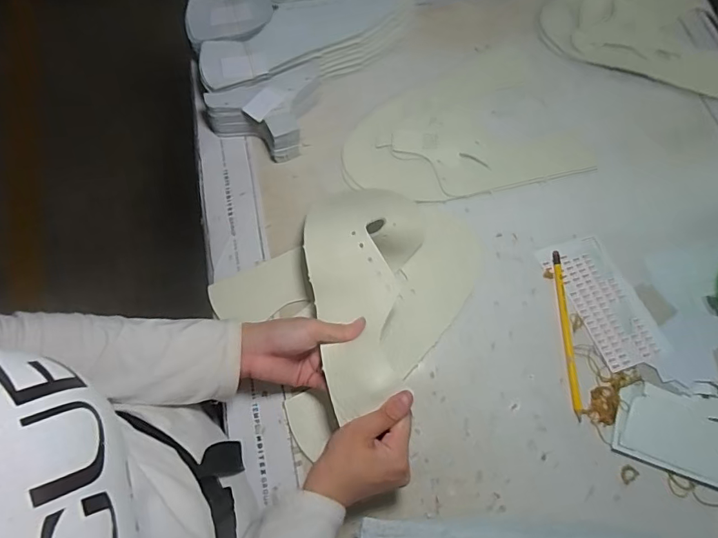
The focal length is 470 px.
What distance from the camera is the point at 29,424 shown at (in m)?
0.197

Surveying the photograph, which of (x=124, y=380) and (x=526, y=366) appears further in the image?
(x=526, y=366)

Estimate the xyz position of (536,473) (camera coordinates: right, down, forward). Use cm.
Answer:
(17.0, 19.7, 46.2)

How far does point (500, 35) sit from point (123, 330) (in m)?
0.606

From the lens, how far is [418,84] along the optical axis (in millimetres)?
607

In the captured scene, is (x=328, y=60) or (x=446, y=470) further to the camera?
(x=328, y=60)

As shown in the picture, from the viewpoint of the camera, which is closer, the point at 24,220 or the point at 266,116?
the point at 266,116

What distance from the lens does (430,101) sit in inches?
23.45

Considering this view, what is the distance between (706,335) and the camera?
48.6cm

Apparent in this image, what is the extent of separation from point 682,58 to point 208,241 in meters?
0.659

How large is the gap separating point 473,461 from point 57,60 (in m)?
2.219

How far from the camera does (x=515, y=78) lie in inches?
24.24

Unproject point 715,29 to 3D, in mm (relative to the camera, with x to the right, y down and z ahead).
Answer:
(498, -335, 658)

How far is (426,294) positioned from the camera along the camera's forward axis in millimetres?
521

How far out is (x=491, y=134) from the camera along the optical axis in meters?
0.586

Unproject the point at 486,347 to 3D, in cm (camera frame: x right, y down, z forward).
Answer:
(13.3, 8.2, 49.7)

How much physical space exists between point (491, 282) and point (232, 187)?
0.323 metres

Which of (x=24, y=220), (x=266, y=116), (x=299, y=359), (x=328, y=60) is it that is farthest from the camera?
(x=24, y=220)

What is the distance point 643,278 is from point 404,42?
41.5 centimetres

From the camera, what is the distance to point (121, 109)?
192.6 cm

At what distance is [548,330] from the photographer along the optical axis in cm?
50.6

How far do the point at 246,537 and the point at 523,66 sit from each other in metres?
0.627

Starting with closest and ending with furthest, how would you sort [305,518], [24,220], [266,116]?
1. [305,518]
2. [266,116]
3. [24,220]
